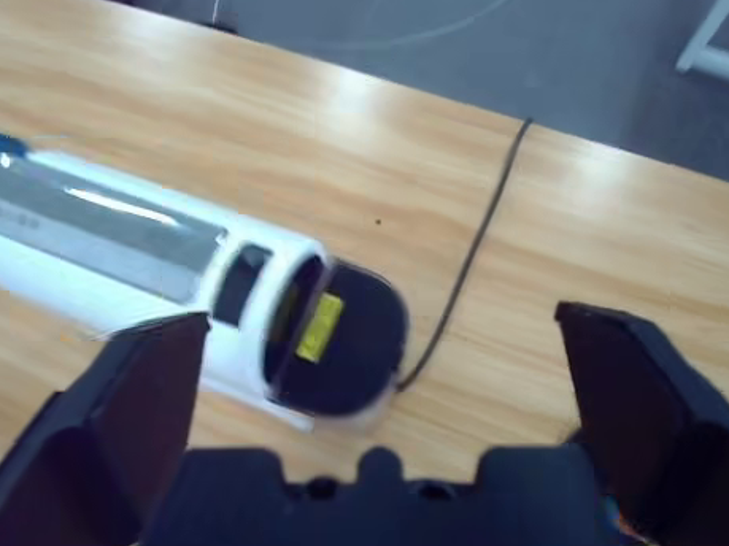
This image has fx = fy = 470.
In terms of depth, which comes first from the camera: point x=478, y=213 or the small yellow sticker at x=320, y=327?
The small yellow sticker at x=320, y=327.
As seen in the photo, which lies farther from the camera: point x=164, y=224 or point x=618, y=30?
Point x=618, y=30.
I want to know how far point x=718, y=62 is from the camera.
1579 millimetres.
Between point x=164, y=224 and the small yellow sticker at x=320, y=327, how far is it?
109 millimetres.
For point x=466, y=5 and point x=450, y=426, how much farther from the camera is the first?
1354 millimetres.
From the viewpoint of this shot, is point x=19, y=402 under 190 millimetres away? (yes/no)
No.
